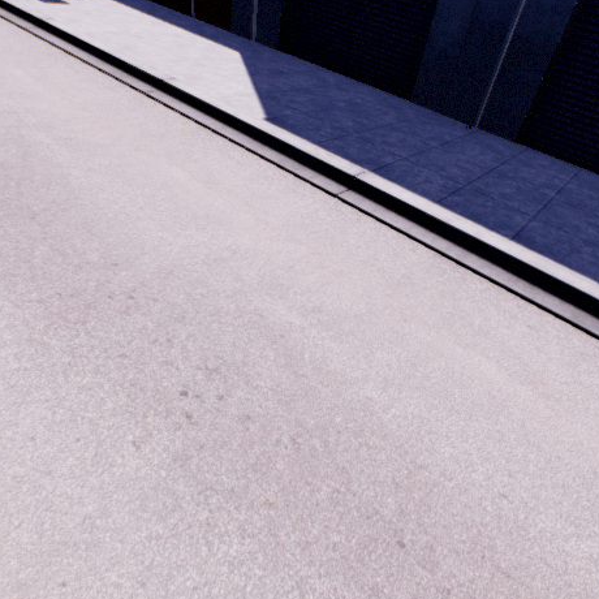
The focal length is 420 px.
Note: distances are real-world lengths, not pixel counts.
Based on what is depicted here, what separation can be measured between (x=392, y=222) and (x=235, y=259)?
2.45m

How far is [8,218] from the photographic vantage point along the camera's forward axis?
4.97 metres

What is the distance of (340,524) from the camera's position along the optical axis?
2853 mm

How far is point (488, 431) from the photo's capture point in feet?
11.5

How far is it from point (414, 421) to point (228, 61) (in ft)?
34.8

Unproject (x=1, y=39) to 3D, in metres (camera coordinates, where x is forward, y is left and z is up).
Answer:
(10.05, 6.72, 5.95)

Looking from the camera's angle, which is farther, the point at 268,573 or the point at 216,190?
the point at 216,190

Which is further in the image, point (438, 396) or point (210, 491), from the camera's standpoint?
point (438, 396)

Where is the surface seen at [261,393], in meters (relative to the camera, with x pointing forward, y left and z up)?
(3.57, 0.30, -0.78)

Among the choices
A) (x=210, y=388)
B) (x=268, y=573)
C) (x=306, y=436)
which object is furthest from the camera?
(x=210, y=388)

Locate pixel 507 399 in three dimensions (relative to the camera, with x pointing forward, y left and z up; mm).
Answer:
(3807, -1980, -943)

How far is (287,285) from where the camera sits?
468cm

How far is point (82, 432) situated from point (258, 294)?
199cm

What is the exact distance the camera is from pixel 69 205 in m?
5.33

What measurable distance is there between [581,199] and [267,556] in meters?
7.88

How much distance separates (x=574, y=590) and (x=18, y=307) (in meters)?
4.86

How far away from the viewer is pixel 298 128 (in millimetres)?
7821

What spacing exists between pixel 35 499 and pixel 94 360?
112 cm

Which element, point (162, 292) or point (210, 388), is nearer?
point (210, 388)

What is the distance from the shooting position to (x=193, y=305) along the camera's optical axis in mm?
4268

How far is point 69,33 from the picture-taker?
1037 cm

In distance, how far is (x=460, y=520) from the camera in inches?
116

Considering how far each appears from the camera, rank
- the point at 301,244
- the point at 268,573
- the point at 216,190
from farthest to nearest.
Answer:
the point at 216,190
the point at 301,244
the point at 268,573
